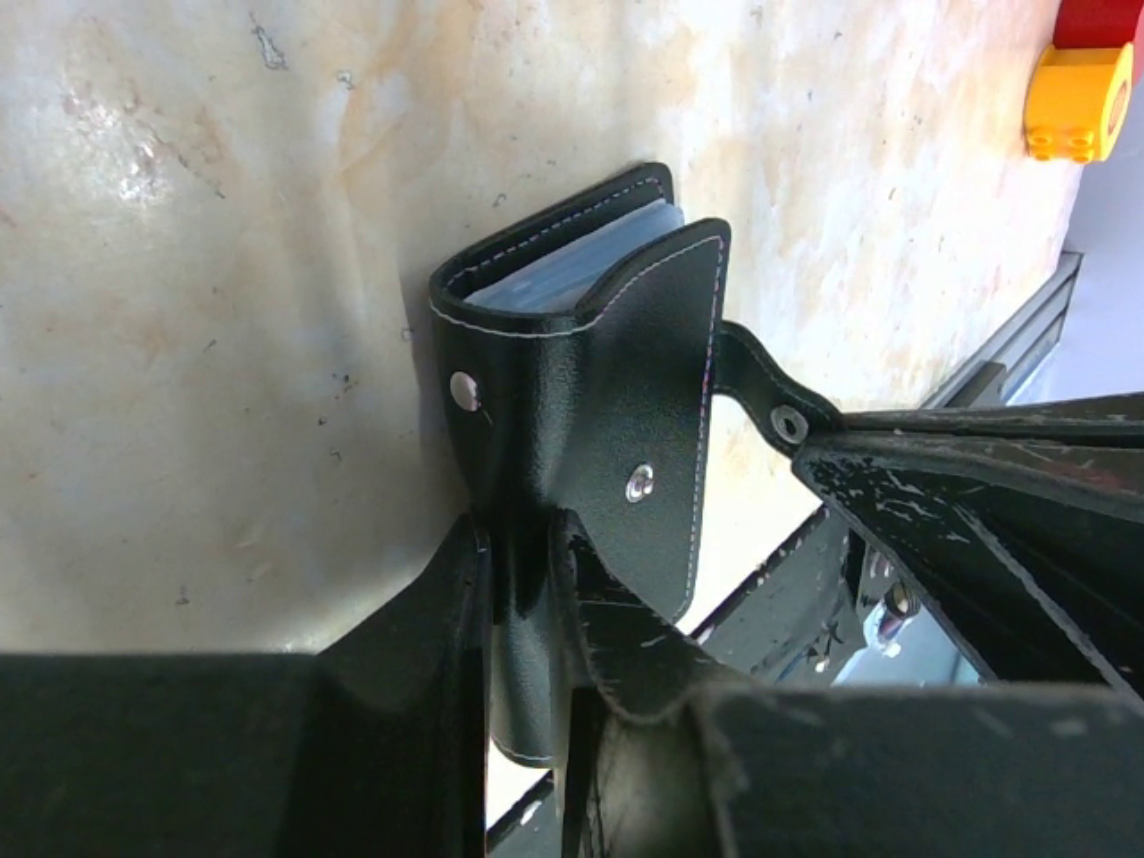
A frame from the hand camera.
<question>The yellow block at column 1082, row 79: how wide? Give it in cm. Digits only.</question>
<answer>4.8</answer>
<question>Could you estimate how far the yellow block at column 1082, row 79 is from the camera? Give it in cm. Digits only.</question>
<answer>34.8</answer>
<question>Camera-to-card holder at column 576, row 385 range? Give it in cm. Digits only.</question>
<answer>12.6</answer>
